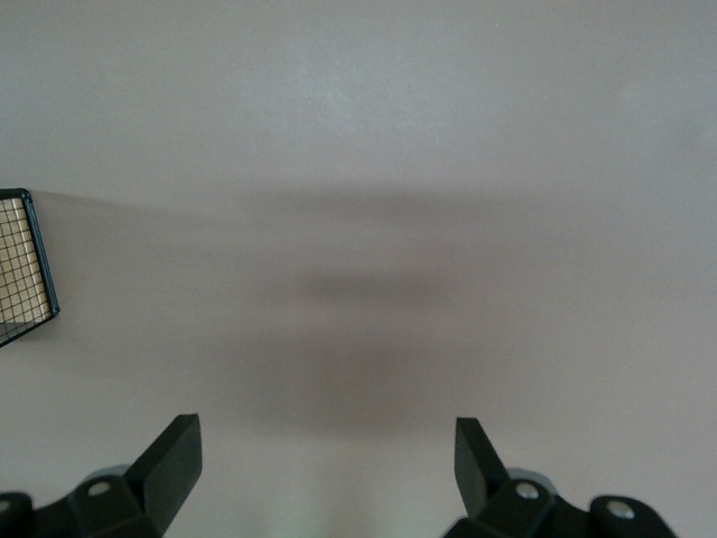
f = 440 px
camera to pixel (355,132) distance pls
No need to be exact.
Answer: Approximately 0.48m.
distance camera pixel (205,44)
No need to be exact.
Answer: I'd say 0.45m.
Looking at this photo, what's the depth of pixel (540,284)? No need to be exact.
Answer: Maybe 0.53m.
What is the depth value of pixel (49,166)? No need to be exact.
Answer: The camera is 0.49m from pixel (49,166).
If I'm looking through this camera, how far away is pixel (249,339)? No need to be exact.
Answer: Looks like 0.55m.
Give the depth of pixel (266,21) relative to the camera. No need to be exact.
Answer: Close to 0.45m.
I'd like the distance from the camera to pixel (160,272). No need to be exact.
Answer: Pixel (160,272) sits about 0.53m away.
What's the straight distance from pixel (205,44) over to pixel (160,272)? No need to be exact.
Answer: Roughly 0.27m in a straight line.
